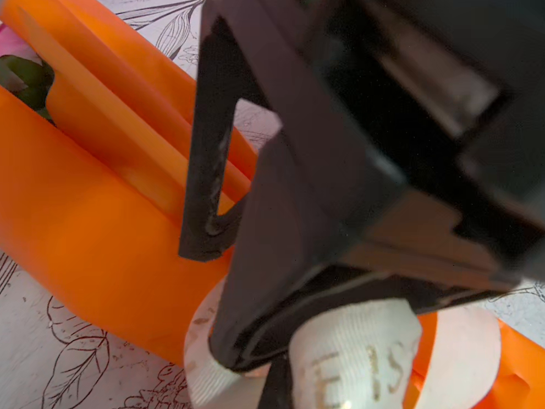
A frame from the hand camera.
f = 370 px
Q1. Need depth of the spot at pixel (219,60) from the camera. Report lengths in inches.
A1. Approximately 3.6 in

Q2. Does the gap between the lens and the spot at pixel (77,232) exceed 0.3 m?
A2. No

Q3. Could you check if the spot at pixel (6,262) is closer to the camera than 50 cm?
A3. Yes

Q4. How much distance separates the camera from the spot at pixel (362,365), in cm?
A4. Approximately 7.4 cm

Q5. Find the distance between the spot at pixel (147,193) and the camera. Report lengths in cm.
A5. Approximately 16.6 cm

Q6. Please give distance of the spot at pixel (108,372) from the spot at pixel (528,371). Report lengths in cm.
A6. Approximately 19.1 cm

